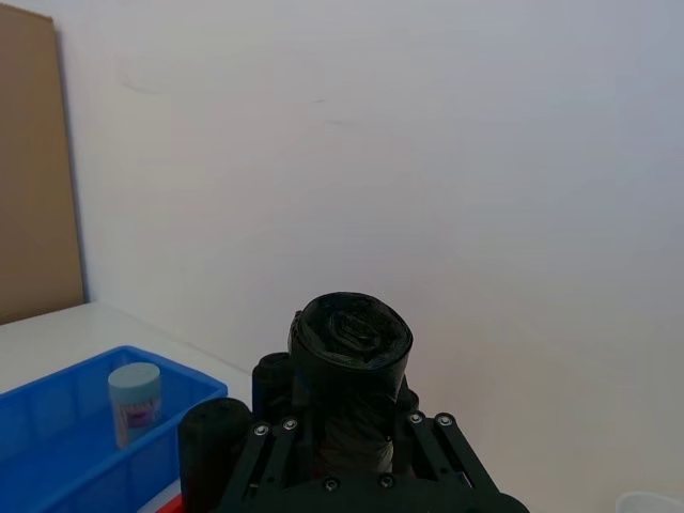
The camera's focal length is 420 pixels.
> Depth to the surface at (435, 377), please. Reply in plain English.
From the viewpoint of this photo, the surface at (435, 377) is 42.9 cm away.
> the surface at (195, 218) further than 98 cm from cam
no
> Of the surface at (576, 492) and the surface at (70, 350), which is a longer way from the camera? Reply in plain English.
Out of the surface at (576, 492) and the surface at (70, 350), the one further from the camera is the surface at (70, 350).
> How far does the surface at (242, 329) lie from the point of view of this shot? Reply in plain English.
The picture puts the surface at (242, 329) at a depth of 59.0 cm.
> I need to know: is the surface at (630, 430) nearer the camera than the surface at (330, 440) is?
no
